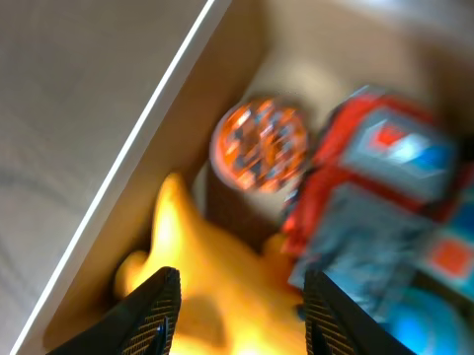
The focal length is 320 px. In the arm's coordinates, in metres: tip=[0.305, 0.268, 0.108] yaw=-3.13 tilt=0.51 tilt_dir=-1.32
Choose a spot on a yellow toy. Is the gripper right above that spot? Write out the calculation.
Yellow toy: pixel (237, 320)
Where the gripper would land: (258, 254)
Error right in the picture ≈ -0.007 m
Error up in the picture ≈ -0.025 m
Picture right, in the arm's axes = (cos(yaw), sin(yaw)) = (cos(-3.13), sin(-3.13)) = (-1.000, -0.012)
Picture up, in the arm's axes = (-sin(yaw), cos(yaw)) = (0.012, -1.000)
Move = error right × picture right + error up × picture up = -0.007 × (-1.000, -0.012) + (-0.025) × (0.012, -1.000) = (0.007, 0.025) m
Target = tip + move = (0.305, 0.268) + (0.007, 0.025) = (0.312, 0.293) m
Length of the move = √(0.007² + 0.025²) = 0.026 m
Lined up (within 0.02 m)? 0.026 ≥ 0.02, so no
